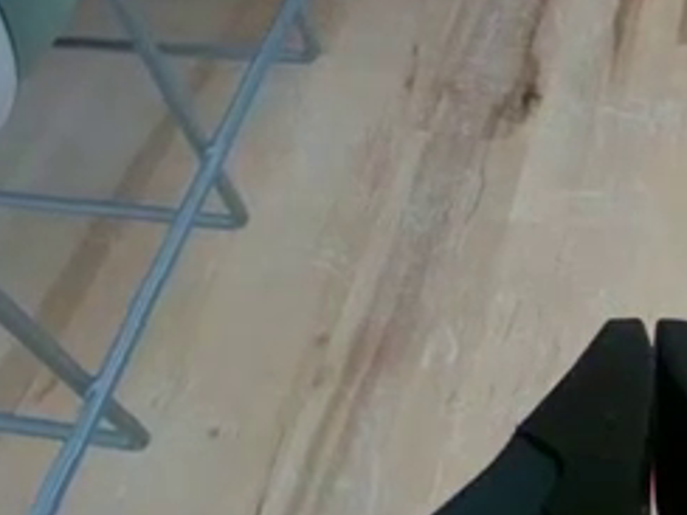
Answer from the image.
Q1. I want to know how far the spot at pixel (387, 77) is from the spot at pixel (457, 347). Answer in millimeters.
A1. I get 121 mm.

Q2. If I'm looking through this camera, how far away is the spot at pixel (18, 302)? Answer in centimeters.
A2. Somewhere near 33.0 cm.

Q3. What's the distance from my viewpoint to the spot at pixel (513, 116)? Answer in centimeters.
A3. The camera is 32.3 cm from the spot at pixel (513, 116).

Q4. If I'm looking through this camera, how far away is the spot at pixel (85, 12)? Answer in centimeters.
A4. Depth: 40.7 cm.

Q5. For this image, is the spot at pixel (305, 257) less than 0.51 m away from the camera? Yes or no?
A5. Yes

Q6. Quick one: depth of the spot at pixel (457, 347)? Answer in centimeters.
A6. 27.8 cm, roughly.

